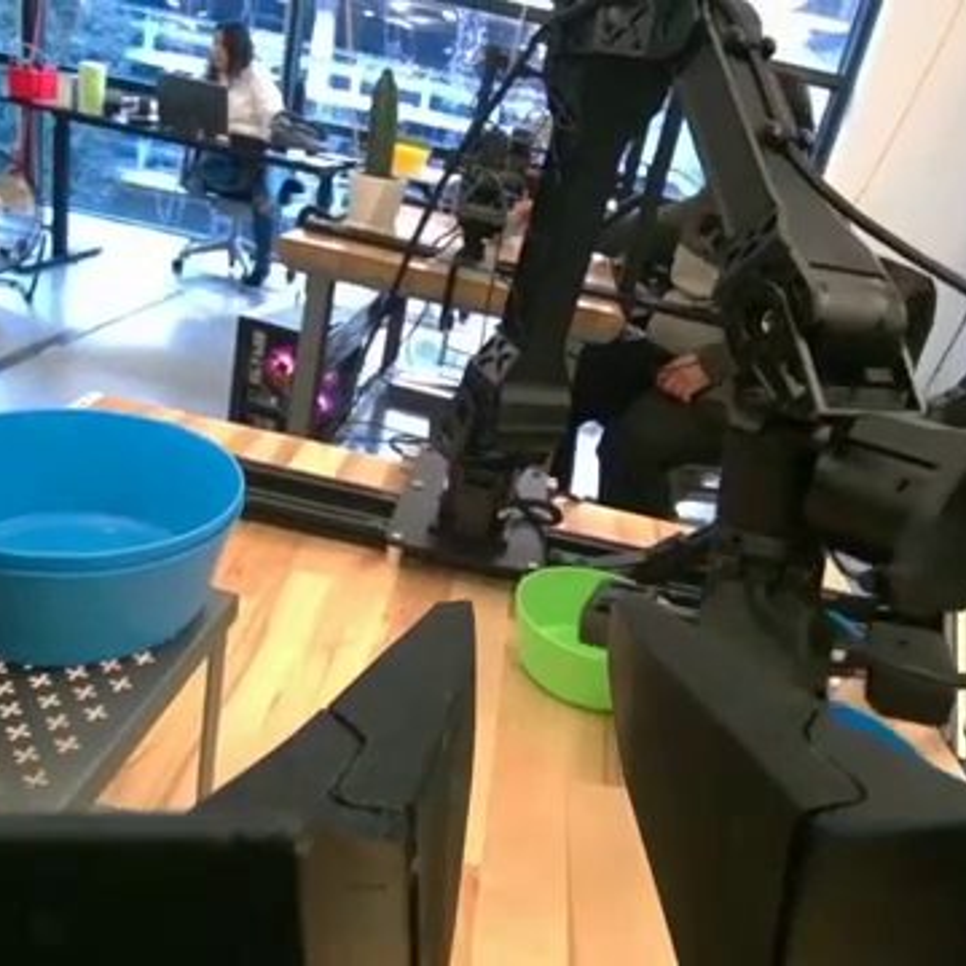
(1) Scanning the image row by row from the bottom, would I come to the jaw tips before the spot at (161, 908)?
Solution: No
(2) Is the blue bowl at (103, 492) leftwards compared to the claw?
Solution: Yes
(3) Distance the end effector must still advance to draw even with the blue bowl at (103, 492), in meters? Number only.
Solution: 0.249
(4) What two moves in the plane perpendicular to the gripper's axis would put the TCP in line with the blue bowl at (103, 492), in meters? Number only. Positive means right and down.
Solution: -0.167, 0.071
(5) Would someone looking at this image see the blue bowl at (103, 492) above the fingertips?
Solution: Yes
